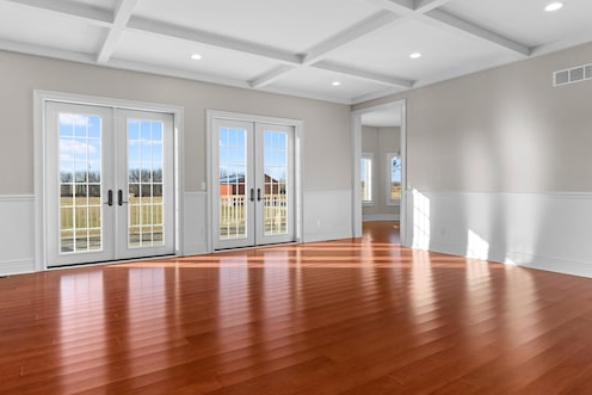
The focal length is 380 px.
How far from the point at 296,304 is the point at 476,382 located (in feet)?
5.43

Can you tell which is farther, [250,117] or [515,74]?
[250,117]

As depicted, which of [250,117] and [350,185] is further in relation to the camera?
[350,185]

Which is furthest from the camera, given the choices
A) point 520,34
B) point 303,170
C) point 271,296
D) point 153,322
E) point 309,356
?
point 303,170

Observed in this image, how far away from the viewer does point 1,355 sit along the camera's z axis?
238 cm

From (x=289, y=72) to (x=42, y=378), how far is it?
192 inches

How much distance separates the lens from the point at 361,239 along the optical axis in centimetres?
787

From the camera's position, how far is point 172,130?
5.84 m

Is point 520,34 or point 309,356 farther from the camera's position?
point 520,34

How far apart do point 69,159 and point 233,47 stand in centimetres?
271

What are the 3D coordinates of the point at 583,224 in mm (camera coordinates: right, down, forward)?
(3473, 330, 4860)

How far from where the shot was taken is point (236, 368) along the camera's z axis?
2.27m

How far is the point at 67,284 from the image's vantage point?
4.12 metres

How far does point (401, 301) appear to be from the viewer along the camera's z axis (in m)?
3.66

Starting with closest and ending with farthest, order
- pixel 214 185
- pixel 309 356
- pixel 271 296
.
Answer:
pixel 309 356
pixel 271 296
pixel 214 185

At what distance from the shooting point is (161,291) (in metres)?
3.87

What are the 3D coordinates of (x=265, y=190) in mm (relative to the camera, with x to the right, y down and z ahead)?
(-575, -135, 6944)

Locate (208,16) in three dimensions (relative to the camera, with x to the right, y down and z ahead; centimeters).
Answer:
(-94, -193, 394)

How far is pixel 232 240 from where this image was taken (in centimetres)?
655

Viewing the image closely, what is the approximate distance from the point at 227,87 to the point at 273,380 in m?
5.18

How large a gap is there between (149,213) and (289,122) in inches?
120

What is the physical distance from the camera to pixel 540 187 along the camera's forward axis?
17.2 ft

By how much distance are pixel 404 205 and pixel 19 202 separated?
6049 millimetres
